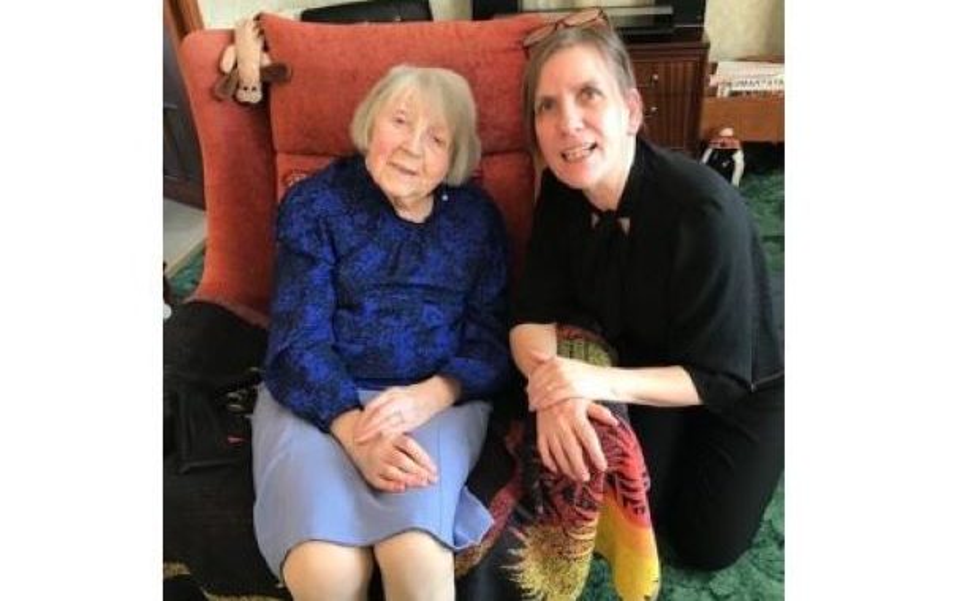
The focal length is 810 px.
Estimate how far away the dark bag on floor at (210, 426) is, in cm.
135.5
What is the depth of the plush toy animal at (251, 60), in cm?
159.5
